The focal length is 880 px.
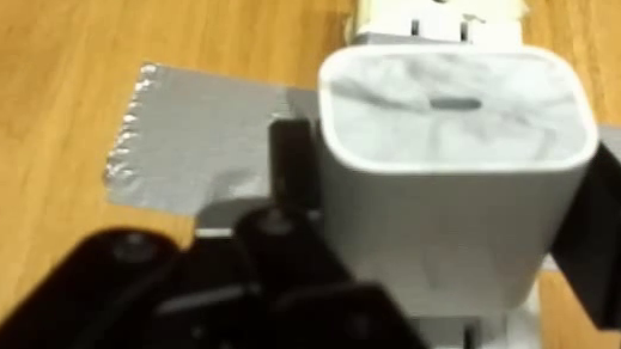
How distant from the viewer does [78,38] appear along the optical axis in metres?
0.26

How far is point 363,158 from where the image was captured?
0.449ft

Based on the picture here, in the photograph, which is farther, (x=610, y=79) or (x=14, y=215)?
(x=610, y=79)

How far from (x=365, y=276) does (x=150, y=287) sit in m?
0.06

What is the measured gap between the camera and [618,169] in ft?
0.50

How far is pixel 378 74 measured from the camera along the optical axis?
148mm

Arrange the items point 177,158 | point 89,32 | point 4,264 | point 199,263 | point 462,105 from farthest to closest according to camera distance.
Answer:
point 89,32 → point 177,158 → point 4,264 → point 462,105 → point 199,263

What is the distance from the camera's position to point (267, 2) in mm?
269

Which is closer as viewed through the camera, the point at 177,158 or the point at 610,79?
the point at 177,158

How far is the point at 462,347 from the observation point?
17.3 centimetres

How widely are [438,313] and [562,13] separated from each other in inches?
5.55

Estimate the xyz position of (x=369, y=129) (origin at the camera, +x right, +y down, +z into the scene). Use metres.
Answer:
(0.009, -0.007, 0.140)

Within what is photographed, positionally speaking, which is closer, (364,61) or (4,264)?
(364,61)

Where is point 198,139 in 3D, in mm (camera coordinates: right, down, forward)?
(-31, -10, 239)

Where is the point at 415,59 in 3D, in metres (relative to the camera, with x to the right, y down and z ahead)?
(0.018, -0.020, 0.150)

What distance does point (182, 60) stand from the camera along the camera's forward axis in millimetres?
254

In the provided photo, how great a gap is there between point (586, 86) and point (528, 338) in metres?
0.11

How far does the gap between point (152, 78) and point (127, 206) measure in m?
0.04

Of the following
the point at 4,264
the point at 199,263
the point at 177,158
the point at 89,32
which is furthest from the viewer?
the point at 89,32

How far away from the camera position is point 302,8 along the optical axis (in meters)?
0.27

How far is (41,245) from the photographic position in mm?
218

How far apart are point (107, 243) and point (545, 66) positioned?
8.1 centimetres

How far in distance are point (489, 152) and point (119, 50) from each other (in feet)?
0.48
